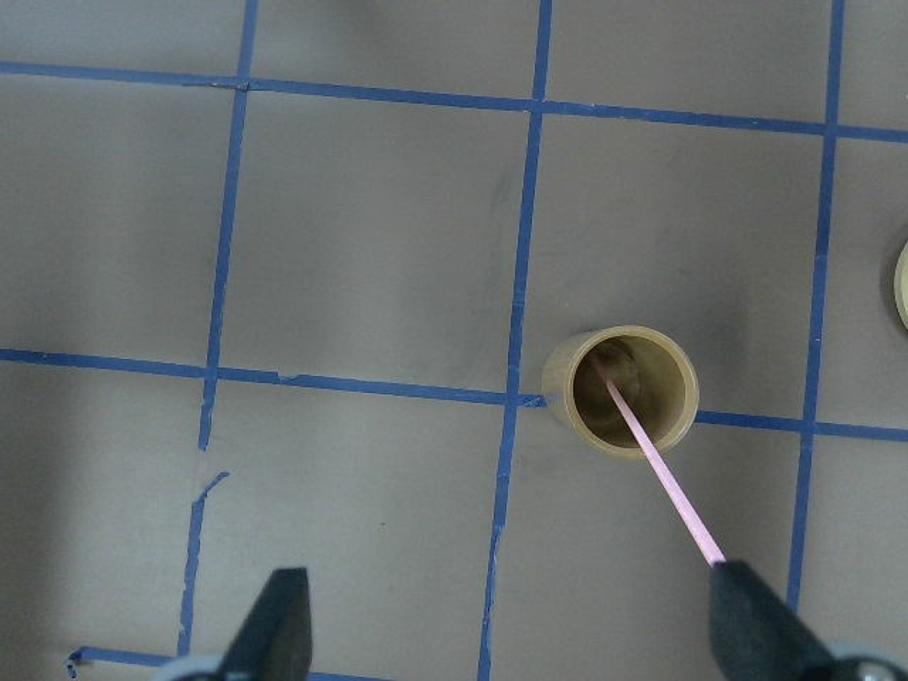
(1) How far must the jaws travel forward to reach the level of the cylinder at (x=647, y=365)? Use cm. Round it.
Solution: 33 cm.
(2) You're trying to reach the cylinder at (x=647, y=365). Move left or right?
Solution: Right.
